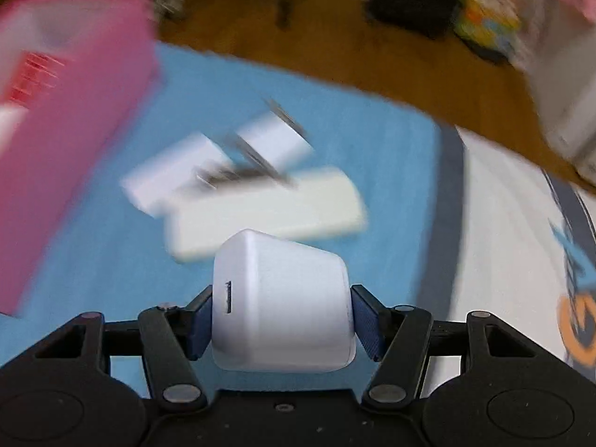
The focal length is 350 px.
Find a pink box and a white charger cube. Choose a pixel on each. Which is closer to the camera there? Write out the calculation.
Pink box: at (31, 151), depth ~ 19.6 cm
White charger cube: at (282, 302), depth ~ 11.8 cm
Depths: 11.8 < 19.6
Answer: white charger cube
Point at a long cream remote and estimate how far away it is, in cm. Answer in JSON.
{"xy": [269, 212], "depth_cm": 25.9}
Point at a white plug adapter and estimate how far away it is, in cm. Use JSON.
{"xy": [274, 137], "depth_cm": 30.8}
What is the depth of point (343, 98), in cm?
34.7
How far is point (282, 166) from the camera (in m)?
0.290
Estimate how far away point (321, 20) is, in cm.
122.0
